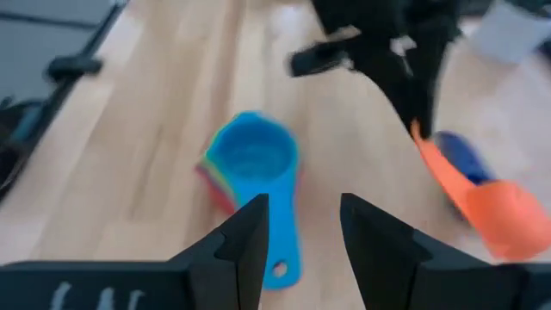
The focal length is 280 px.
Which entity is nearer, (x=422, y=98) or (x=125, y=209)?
(x=422, y=98)

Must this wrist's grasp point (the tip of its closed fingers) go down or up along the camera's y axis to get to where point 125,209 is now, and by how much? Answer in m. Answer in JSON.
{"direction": "down", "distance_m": 0.029}

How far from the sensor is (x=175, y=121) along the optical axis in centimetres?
31.3

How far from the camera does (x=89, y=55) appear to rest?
357 mm

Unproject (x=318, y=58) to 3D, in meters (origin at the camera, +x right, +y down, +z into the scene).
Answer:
(0.035, -0.081, 0.231)

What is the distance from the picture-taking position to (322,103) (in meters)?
0.355

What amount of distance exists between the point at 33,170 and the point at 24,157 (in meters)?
0.014

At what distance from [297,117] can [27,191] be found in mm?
277

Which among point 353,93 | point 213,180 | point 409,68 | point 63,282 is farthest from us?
point 353,93

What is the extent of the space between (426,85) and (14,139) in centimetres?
34.8

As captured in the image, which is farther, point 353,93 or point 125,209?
point 353,93

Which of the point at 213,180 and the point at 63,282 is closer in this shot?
the point at 63,282

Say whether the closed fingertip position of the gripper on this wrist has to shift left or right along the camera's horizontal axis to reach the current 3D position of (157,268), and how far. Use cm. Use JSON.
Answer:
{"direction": "left", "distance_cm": 2.6}

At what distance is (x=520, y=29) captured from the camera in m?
0.413

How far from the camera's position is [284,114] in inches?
13.26

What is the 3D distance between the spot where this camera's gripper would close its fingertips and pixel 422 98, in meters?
0.142

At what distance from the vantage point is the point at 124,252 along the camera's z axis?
9.04 inches

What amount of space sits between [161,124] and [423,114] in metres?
0.258

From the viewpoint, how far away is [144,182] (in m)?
0.268

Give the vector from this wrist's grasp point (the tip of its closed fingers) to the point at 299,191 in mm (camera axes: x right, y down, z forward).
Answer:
(13, 17, 171)

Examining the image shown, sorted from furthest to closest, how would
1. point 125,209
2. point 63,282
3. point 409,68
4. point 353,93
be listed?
1. point 353,93
2. point 125,209
3. point 409,68
4. point 63,282

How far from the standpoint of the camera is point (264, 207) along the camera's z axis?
0.300 ft

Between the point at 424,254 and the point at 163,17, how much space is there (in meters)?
0.478

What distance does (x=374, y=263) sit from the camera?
0.250 feet

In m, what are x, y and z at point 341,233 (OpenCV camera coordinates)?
(0.061, 0.072, 0.260)

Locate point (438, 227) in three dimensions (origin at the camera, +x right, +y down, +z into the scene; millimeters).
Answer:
(160, 70, 273)

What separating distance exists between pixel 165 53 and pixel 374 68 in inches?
11.45
